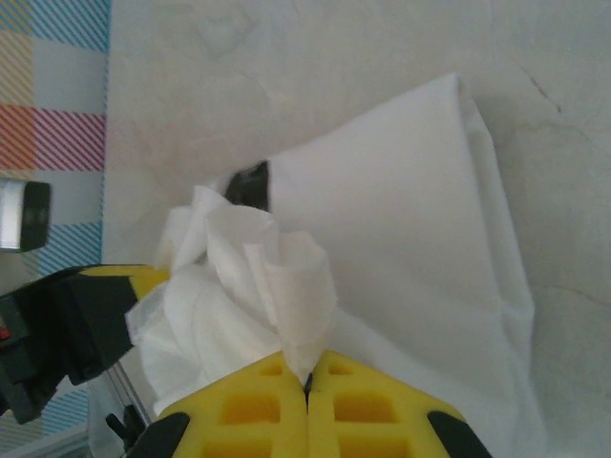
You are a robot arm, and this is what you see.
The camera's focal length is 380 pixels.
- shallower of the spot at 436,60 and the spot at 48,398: the spot at 436,60
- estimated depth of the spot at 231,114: 28.6 cm
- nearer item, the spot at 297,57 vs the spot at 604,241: the spot at 604,241
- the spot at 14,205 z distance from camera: 21.1 cm
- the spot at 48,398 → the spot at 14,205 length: 10.9 cm
